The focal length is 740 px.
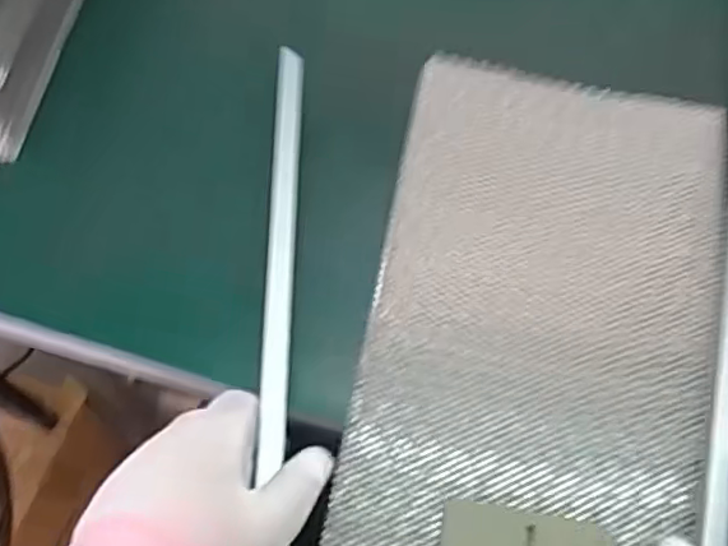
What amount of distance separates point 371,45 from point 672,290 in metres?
0.334

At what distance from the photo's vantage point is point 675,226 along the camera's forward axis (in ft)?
1.496

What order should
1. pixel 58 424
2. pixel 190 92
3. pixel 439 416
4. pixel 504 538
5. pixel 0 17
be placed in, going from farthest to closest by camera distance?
pixel 58 424
pixel 190 92
pixel 0 17
pixel 439 416
pixel 504 538

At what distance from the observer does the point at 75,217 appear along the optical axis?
63.8 centimetres

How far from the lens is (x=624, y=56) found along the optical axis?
0.587 m

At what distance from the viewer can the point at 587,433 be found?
39.5 cm

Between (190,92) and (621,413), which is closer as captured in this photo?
(621,413)

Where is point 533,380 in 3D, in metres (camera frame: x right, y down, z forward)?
(0.096, 0.061, 0.413)

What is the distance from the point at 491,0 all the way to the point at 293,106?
0.841 feet

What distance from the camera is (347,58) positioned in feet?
2.075

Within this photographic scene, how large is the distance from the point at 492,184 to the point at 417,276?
8.9cm

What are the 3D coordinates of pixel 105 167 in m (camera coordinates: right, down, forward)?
(-0.216, -0.088, 0.632)

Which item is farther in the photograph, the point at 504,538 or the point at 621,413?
the point at 621,413

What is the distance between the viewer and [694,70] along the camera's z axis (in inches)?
21.99

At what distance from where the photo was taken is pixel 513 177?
481 mm

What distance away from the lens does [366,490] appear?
0.373m

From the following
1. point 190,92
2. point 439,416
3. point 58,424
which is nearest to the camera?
point 439,416

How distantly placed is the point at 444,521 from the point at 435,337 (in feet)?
0.343

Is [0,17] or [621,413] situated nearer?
[621,413]

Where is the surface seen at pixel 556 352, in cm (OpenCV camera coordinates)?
(11.2, 4.6, 42.2)

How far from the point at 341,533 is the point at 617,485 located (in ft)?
0.483

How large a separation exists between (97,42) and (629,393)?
0.488 meters

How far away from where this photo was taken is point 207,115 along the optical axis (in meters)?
0.661
